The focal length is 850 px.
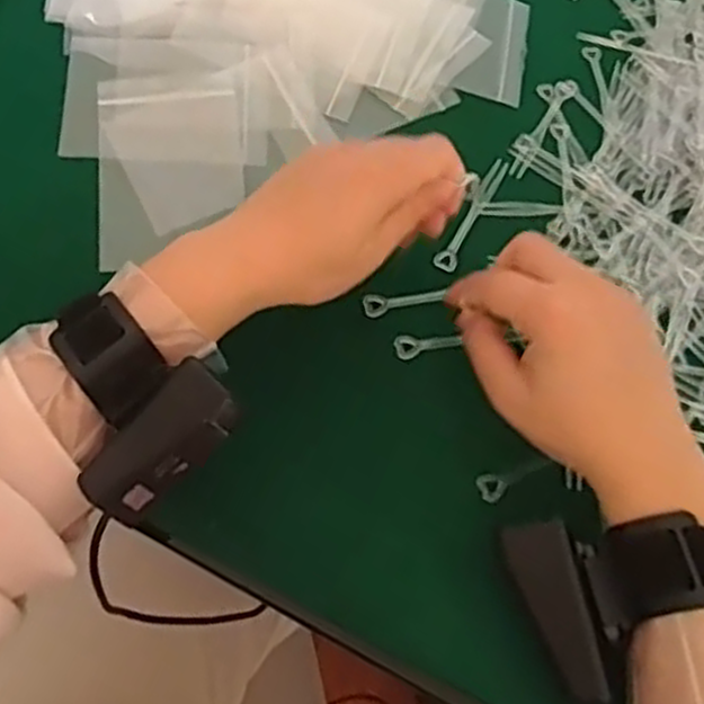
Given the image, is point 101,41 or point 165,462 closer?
point 165,462

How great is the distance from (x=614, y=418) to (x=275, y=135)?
23.7 cm

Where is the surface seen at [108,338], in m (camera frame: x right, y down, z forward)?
(-0.105, -0.007, 0.364)

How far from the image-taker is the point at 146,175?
18.27 inches

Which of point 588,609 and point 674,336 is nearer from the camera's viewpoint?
point 588,609

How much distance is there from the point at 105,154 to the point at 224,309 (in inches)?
5.72

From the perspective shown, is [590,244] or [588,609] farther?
[590,244]

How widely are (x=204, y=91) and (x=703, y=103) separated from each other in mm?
307

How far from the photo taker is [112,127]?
0.468m

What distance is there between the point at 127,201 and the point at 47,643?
0.269 meters

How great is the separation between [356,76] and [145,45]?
0.131 meters

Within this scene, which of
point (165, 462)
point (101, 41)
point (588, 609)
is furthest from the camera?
point (101, 41)

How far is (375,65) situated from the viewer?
0.509 meters

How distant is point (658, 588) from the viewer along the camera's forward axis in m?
0.382

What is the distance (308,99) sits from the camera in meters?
0.494

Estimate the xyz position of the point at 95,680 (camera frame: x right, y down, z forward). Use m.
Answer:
(-0.155, 0.189, 0.543)

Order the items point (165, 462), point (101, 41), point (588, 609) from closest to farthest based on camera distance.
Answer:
point (165, 462), point (588, 609), point (101, 41)

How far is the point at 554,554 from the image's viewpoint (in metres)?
0.405

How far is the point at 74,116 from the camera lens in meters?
0.465

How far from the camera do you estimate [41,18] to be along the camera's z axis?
1.596ft

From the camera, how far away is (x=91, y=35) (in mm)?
479

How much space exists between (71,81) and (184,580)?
300 millimetres

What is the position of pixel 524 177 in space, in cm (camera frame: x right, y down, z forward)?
(10.2, -10.6, 51.2)
